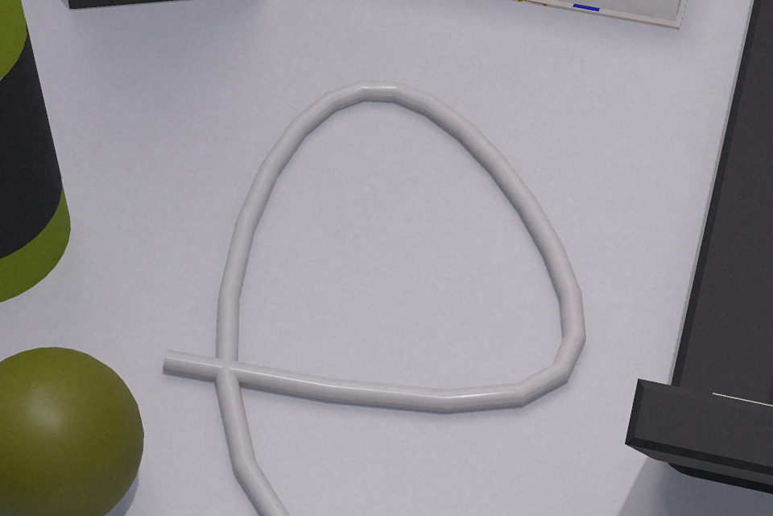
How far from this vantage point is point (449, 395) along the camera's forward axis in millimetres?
416

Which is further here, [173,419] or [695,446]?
[173,419]

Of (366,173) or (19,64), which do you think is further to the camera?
(366,173)

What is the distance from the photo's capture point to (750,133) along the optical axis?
45.8 centimetres

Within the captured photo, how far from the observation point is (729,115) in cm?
46.5

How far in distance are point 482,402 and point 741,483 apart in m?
0.061

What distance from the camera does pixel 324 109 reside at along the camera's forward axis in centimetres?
47.7

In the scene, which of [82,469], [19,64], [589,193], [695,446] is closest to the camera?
[695,446]

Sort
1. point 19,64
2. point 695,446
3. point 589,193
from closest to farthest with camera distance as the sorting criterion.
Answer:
1. point 695,446
2. point 19,64
3. point 589,193

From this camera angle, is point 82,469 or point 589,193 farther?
point 589,193

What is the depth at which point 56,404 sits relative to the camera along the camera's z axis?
375mm

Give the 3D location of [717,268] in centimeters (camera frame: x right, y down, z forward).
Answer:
(7.8, 0.3, 43.0)

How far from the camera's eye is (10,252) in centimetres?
43.2

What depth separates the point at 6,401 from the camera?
14.79 inches

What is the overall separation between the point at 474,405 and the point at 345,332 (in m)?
0.038

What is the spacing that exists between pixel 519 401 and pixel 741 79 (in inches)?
4.49

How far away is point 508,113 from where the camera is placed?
18.94 inches

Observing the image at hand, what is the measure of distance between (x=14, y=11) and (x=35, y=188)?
49 mm

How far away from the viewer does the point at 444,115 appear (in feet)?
1.556

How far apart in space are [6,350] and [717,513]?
0.169m

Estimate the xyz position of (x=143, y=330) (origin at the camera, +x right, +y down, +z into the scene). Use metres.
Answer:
(-0.058, 0.017, 0.436)

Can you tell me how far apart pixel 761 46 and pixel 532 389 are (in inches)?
4.86

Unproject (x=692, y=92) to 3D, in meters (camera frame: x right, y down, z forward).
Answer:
(0.081, -0.044, 0.485)
